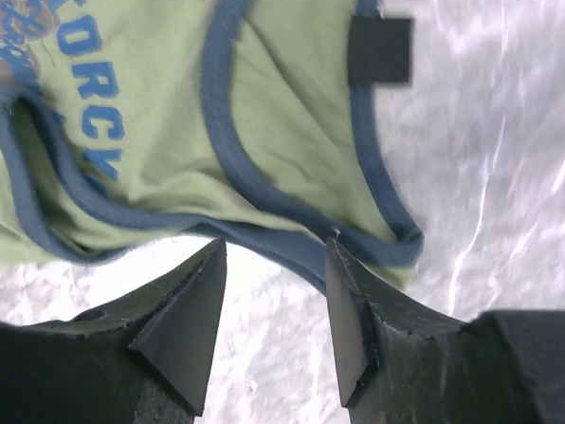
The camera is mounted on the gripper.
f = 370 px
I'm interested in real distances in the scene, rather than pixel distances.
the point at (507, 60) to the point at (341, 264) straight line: 18 cm
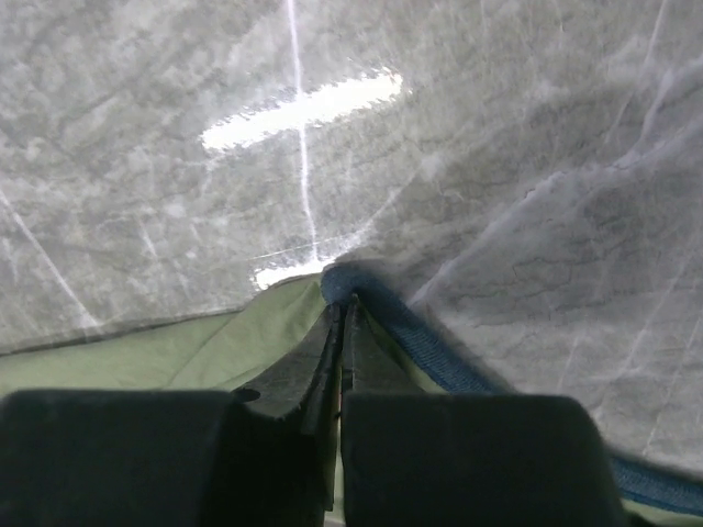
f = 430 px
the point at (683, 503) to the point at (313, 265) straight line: 16 cm
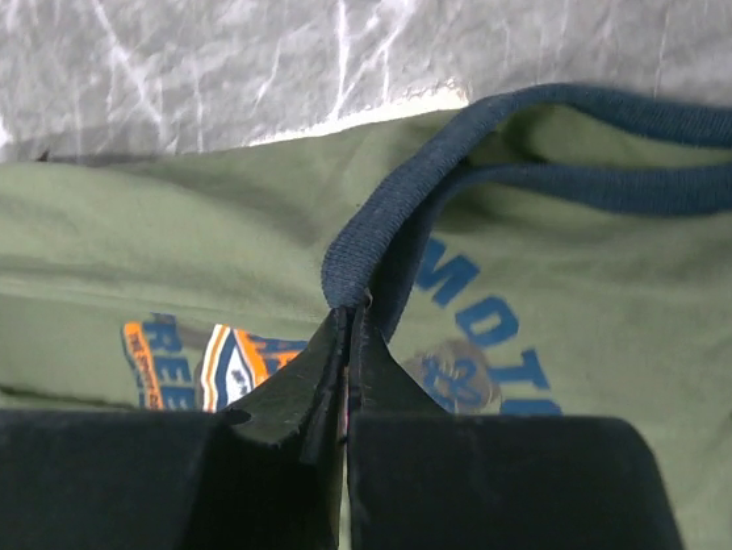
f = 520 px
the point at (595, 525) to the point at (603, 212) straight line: 18 cm
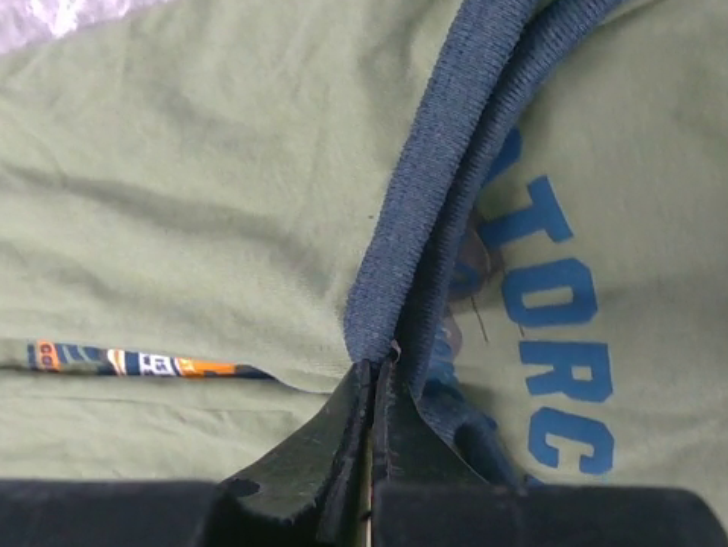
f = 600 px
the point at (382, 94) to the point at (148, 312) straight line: 13 cm
